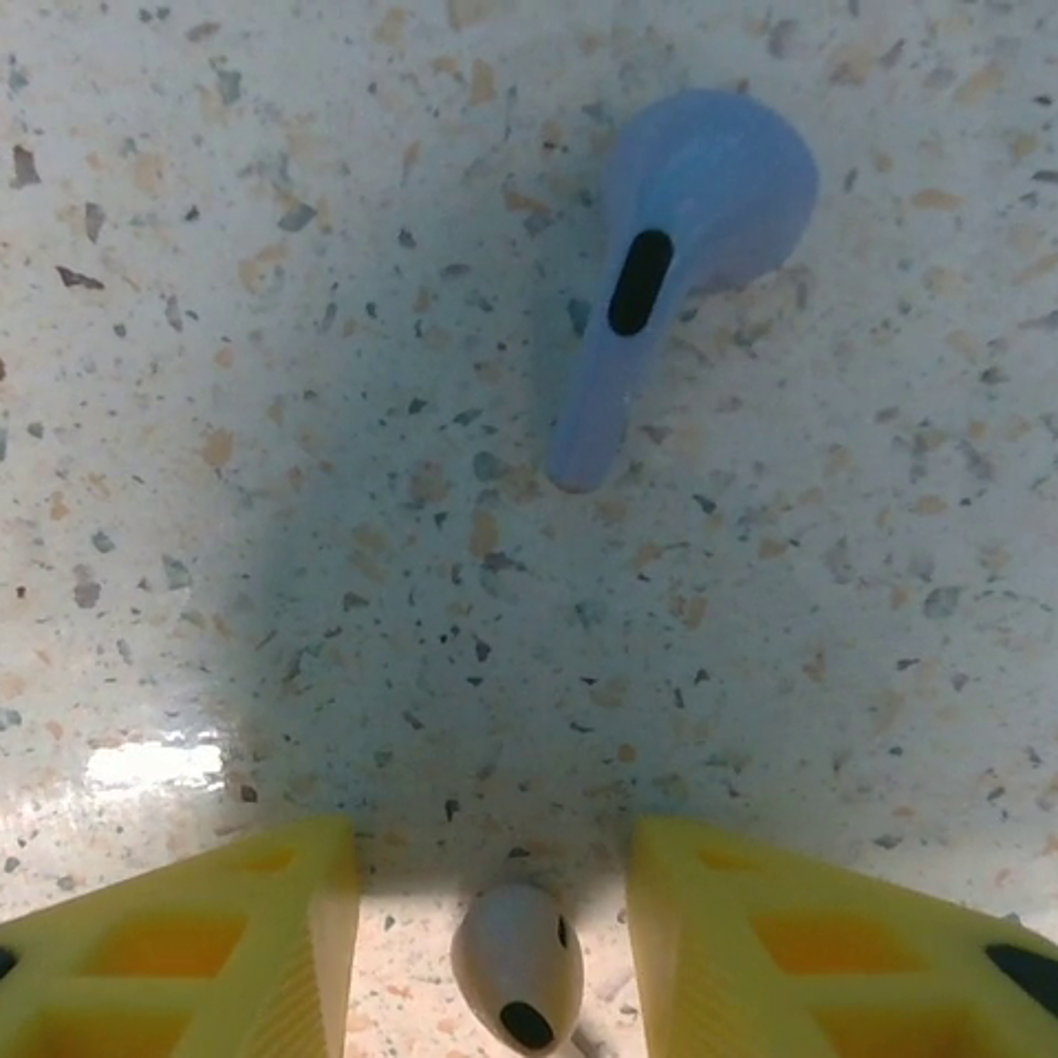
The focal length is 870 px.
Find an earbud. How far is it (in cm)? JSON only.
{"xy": [514, 966], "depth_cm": 8.6}
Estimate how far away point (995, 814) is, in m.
0.089
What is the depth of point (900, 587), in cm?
8.2
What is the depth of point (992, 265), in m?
0.073
